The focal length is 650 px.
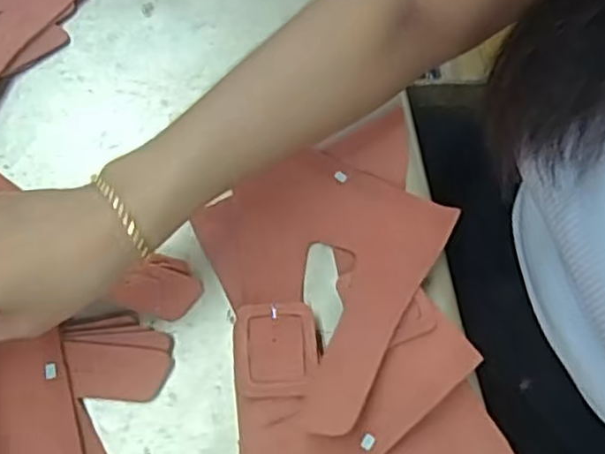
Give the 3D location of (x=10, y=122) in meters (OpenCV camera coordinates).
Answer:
(-0.206, -0.073, 0.437)

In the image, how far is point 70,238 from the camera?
0.306 m

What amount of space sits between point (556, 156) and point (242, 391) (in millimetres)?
216

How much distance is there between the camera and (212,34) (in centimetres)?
46.6

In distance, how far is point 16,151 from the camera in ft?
1.421

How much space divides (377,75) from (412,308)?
13.6 cm

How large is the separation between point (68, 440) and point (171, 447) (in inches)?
2.33

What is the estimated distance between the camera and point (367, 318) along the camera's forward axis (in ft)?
1.311

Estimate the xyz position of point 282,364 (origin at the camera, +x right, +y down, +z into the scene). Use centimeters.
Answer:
(-1.3, 7.4, 38.6)

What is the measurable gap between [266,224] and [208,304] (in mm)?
62

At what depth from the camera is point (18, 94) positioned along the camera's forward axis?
0.444 metres

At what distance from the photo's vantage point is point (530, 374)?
0.431 metres

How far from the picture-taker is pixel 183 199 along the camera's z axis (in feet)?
1.080

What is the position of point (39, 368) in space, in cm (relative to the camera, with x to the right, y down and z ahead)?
(-15.3, 8.0, 38.5)

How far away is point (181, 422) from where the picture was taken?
0.404 metres

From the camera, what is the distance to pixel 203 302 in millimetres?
422

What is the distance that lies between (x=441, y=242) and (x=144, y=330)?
189 millimetres

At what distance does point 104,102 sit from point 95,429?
0.212 meters
